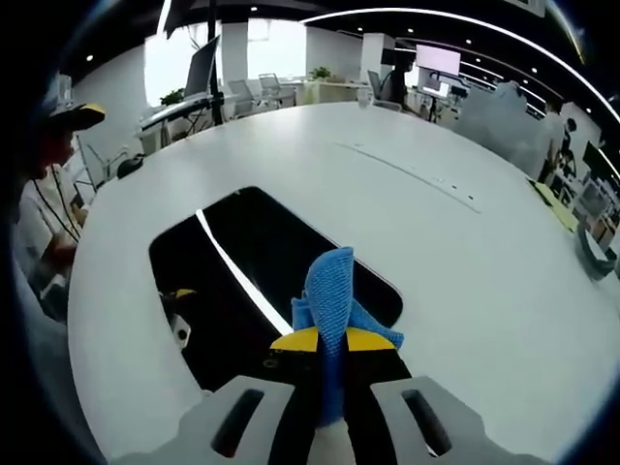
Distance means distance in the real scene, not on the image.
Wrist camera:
The distance from pixel (294, 101) to pixel (269, 95) is 72.4cm.
Seen from the camera, pixel (269, 95) lies at a depth of 310.3cm.
The depth of pixel (436, 153) is 40.0cm.
Judging by eye, pixel (208, 177) is 28.5cm from the camera.
Pixel (339, 77) is at a depth of 315.7cm.
Comparing pixel (294, 101) with pixel (403, 280), the object at greater depth is pixel (294, 101).
